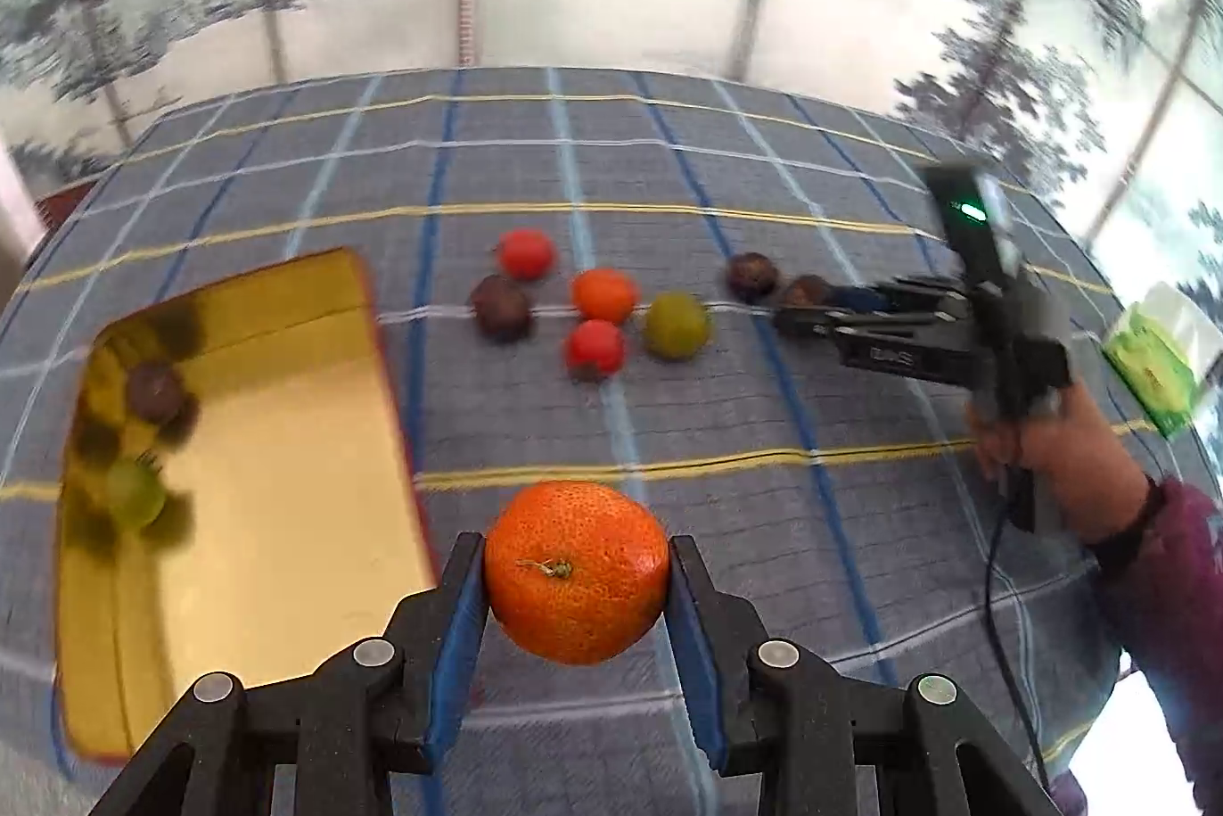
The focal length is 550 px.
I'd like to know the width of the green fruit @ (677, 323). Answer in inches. 1.4 in
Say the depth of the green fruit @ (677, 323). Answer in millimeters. 285 mm
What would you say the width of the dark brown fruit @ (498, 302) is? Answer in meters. 0.031 m
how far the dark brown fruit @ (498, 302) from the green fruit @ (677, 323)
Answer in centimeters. 9.6 cm
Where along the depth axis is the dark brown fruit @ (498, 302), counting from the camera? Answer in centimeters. 29.1 cm
